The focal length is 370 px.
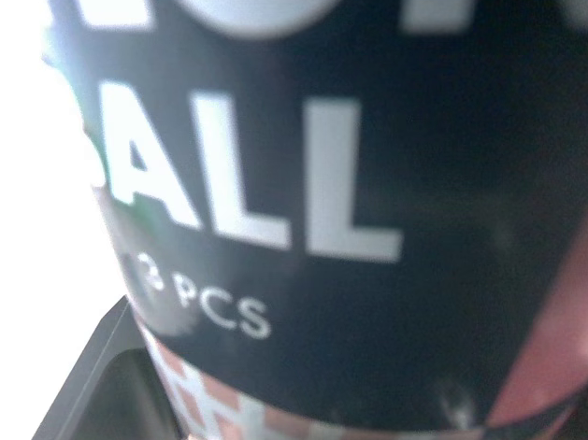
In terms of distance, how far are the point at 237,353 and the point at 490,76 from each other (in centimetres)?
6.9

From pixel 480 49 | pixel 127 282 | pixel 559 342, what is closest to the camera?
pixel 480 49

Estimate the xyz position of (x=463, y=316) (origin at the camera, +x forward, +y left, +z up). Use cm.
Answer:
(6.2, -2.8, -1.6)

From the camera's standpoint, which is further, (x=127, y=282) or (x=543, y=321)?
(x=127, y=282)

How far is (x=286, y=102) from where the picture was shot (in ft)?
0.17

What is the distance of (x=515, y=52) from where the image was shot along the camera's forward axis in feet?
0.15

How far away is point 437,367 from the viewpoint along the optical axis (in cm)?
6.8

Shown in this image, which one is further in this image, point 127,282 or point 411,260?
point 127,282

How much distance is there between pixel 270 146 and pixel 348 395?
53mm

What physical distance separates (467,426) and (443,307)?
3.6 centimetres

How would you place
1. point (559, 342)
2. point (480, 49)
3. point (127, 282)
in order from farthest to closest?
point (127, 282)
point (559, 342)
point (480, 49)

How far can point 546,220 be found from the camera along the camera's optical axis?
0.177 feet

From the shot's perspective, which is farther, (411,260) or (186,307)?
(186,307)

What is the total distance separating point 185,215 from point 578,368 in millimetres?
82

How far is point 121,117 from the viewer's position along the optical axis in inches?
2.52

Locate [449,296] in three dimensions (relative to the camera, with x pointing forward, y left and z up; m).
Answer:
(0.060, -0.025, -0.013)

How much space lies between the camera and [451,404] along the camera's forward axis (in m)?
0.07

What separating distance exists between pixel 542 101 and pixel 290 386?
69 millimetres

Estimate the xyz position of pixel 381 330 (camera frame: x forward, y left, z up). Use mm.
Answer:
(66, -16, -20)

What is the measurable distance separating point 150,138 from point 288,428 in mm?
73

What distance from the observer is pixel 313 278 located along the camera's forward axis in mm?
64

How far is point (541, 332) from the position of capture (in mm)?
65

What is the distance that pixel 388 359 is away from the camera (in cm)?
6.9
